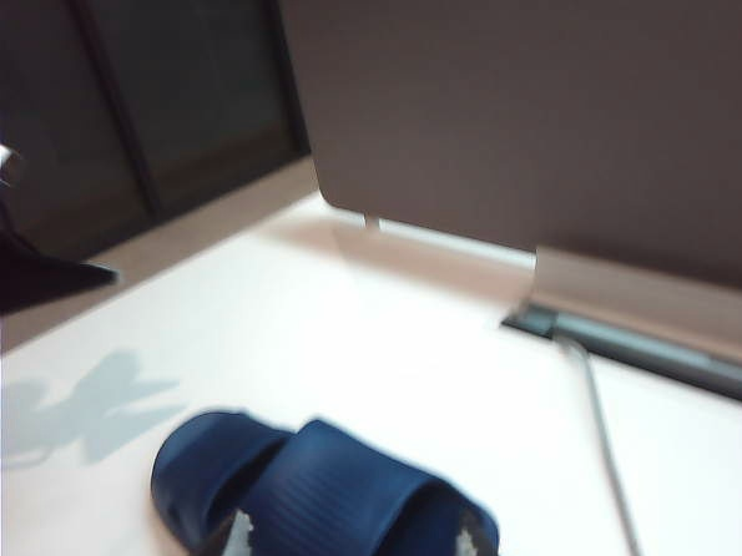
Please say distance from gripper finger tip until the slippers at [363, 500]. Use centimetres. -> 27.0 cm
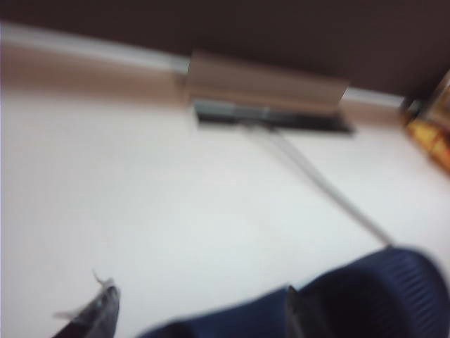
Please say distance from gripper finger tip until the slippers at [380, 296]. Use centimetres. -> 21.8 cm
